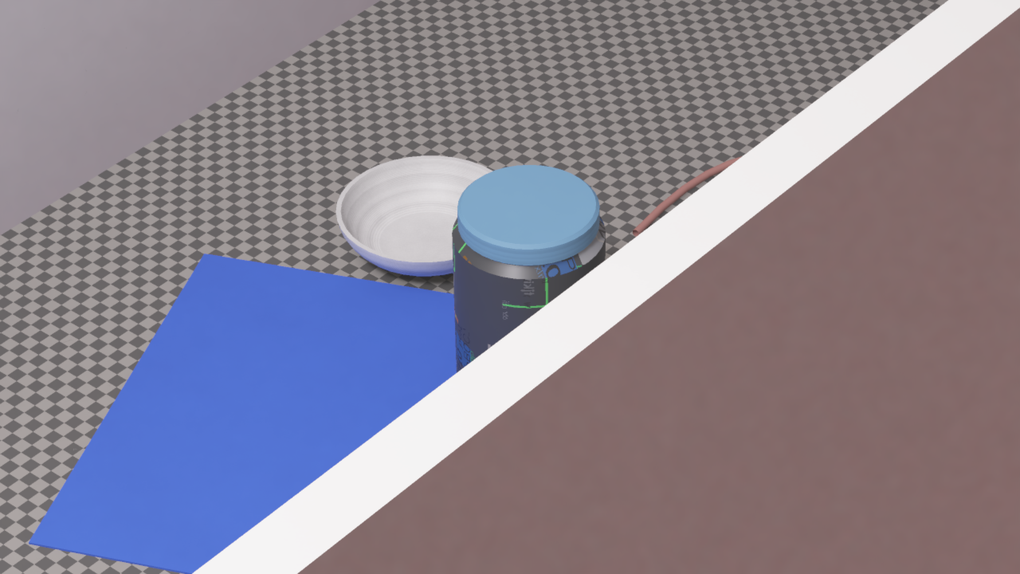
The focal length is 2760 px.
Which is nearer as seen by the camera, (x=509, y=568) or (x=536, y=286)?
(x=509, y=568)

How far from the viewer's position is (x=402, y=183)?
1.778 m

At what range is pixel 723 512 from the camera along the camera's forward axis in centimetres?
85.8

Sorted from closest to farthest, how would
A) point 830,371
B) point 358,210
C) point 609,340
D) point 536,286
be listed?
point 609,340, point 830,371, point 536,286, point 358,210

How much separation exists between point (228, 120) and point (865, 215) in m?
1.062

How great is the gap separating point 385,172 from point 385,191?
0.012m

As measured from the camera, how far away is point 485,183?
156.9cm

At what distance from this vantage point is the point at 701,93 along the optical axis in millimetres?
1888

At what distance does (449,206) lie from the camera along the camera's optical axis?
5.822 ft

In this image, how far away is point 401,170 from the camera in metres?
1.777

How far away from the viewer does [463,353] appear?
1.593 meters

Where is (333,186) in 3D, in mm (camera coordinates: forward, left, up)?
(1807, 115, 66)

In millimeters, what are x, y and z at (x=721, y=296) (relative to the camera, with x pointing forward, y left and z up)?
(800, -61, -3)

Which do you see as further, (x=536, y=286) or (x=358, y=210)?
(x=358, y=210)

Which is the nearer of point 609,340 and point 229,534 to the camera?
point 609,340

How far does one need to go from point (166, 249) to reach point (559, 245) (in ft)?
1.101

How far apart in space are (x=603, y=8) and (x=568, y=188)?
1.435ft

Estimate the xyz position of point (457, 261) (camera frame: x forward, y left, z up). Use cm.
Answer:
(155.8, 3.0, 1.4)

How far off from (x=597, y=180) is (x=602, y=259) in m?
0.253

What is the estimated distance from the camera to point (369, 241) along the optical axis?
68.69 inches

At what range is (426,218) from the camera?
5.804 ft

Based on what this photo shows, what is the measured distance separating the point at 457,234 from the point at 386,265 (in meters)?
0.150

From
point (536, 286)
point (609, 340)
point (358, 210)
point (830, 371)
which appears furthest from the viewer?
point (358, 210)
